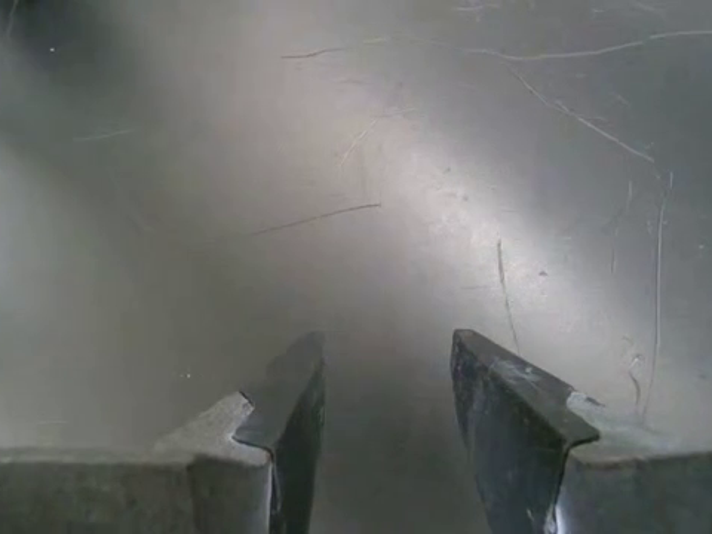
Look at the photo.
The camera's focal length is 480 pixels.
Operator: Compute the norm of the vector from the spot at pixel <703, 426> to the spot at pixel <190, 313>. Use mm.
Robot: 198 mm
Operator: Find the distance between the spot at pixel <516, 279> and the spot at pixel <325, 156>. Use mm.
Robot: 98 mm
Operator: From where this photo was taken, how far away is the spot at pixel <703, 426>, in mm?
Robot: 168 mm
Operator: does the camera sit more than 240 mm from the spot at pixel <516, 279>
Robot: nope
Operator: Say which is nearer to the lens: the spot at pixel <591, 410> or the spot at pixel <508, 94>.
Robot: the spot at pixel <591, 410>
